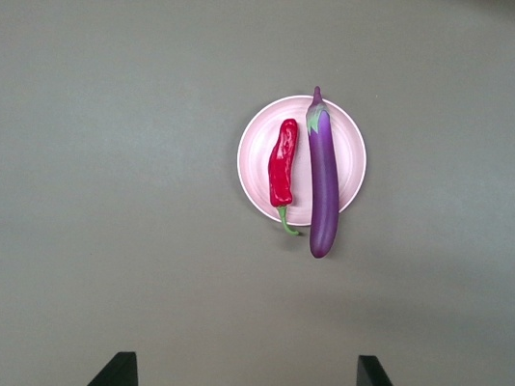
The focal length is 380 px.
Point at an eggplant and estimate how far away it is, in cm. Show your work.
Location: (324, 180)
Opposite edges: (320, 92), (325, 255)
Size in pixels = sqrt((325 - 320)**2 + (255 - 92)**2) = 163 px
True size ~ 24.2 cm
Depth = focal length * true size / size in pixels = 380 * 24.2 / 163 = 56.4 cm
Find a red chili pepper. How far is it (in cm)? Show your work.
Location: (282, 156)
Opposite edges: (282, 123), (283, 227)
Size in pixels = sqrt((283 - 282)**2 + (227 - 123)**2) = 104 px
True size ~ 15.9 cm
Depth = focal length * true size / size in pixels = 380 * 15.9 / 104 = 58.1 cm
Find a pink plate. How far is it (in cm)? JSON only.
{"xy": [260, 135], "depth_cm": 59.3}
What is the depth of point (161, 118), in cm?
60.1
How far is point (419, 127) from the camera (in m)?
0.59
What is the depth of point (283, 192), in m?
0.57
